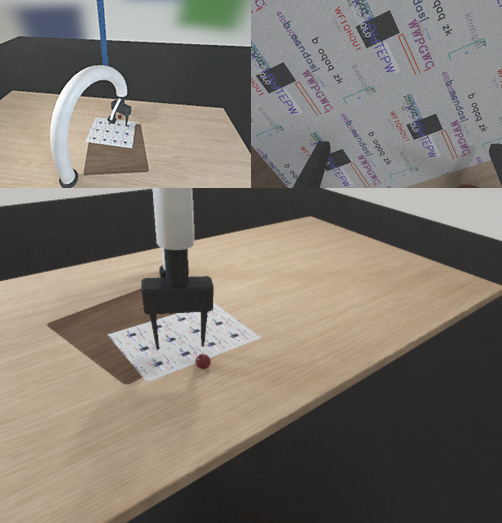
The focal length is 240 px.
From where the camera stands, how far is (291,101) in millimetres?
152

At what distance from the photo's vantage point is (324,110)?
153 mm

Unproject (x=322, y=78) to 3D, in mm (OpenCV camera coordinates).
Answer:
(-32, -9, 143)

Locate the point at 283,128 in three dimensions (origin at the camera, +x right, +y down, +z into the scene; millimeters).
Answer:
(-61, 22, 161)

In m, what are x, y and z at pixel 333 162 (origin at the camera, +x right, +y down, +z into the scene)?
(-0.030, 0.048, 0.170)

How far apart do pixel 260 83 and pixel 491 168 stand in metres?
0.161

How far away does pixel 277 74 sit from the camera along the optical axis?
0.145 metres

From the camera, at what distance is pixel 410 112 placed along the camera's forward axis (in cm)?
14.8

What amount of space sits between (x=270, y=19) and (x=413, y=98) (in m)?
0.089

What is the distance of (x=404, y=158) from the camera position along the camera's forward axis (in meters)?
0.164

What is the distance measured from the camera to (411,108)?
0.481 ft

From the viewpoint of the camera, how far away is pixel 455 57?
13.1 cm

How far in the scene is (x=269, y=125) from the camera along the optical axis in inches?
6.35

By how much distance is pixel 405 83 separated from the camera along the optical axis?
0.140m

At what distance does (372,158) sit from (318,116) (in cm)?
4.7
